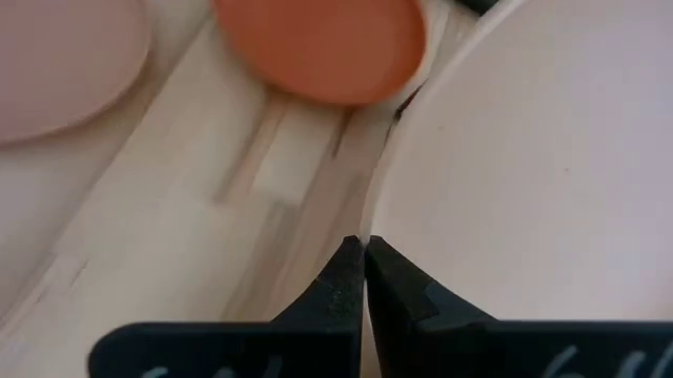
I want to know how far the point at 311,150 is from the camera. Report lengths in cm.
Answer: about 28.9 centimetres
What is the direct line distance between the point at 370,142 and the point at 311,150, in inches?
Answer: about 2.3 inches
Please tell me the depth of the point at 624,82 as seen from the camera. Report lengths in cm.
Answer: about 11.4 centimetres
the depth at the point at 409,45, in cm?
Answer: about 33.0 centimetres
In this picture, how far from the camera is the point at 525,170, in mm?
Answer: about 121 millimetres
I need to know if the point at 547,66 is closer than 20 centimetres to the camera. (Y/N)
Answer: Y
